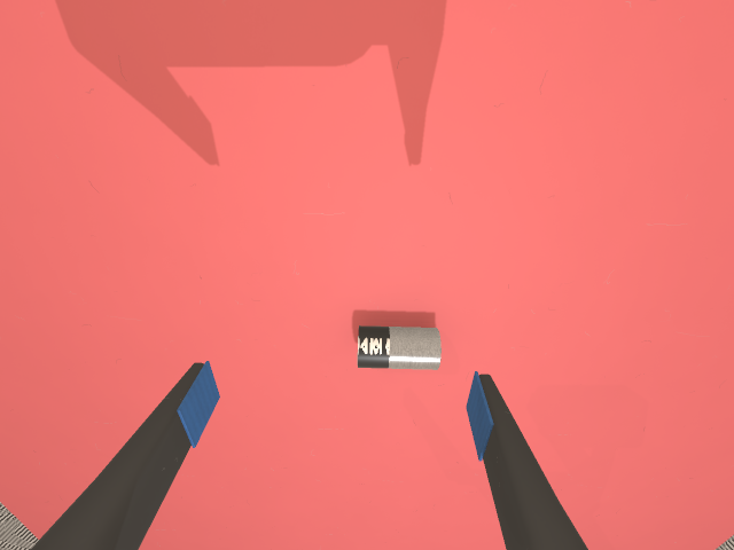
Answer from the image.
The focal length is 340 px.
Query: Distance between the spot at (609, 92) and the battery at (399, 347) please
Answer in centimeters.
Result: 16.2 cm
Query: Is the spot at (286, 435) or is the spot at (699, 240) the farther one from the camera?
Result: the spot at (286, 435)
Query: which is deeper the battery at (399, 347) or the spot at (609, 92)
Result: the battery at (399, 347)
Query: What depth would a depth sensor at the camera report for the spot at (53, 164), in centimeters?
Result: 17.3 cm
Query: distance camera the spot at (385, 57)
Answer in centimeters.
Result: 14.8 cm
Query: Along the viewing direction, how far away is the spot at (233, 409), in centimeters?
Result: 27.0 cm
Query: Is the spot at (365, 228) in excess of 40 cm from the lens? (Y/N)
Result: N
